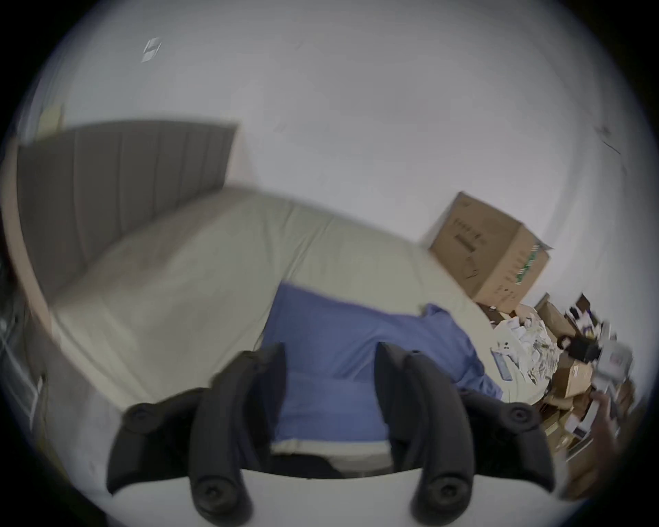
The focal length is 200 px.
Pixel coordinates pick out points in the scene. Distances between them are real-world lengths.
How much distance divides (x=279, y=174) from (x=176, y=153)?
655 millimetres

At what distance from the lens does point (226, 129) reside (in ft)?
2.503

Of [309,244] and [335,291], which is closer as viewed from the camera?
[335,291]

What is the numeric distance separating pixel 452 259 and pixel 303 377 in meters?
1.167

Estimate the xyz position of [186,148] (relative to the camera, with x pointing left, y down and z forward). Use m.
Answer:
(0.553, -0.447, 0.533)

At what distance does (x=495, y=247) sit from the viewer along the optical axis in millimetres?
781

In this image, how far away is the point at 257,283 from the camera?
1.527 ft

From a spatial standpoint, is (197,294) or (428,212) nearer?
(197,294)

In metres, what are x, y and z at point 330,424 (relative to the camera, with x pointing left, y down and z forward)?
(-0.001, 0.259, 0.247)

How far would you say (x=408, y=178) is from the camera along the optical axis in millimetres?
1096

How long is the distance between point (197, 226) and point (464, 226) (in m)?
1.405

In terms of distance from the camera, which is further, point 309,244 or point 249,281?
point 309,244

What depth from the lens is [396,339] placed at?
451mm

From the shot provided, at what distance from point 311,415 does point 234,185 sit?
1.246 m

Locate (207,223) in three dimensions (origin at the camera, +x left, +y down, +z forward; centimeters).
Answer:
(44.5, -15.0, 61.1)

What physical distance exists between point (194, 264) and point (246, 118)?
0.974 meters

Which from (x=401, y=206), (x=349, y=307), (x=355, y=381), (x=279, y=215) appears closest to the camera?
(x=355, y=381)

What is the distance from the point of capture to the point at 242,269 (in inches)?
19.06

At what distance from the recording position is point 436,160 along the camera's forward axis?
102.1 centimetres

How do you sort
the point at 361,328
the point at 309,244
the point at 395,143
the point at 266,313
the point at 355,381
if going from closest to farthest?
1. the point at 355,381
2. the point at 266,313
3. the point at 361,328
4. the point at 309,244
5. the point at 395,143

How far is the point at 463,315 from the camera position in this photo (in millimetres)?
696

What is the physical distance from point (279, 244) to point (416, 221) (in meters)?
1.006

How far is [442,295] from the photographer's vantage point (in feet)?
2.548
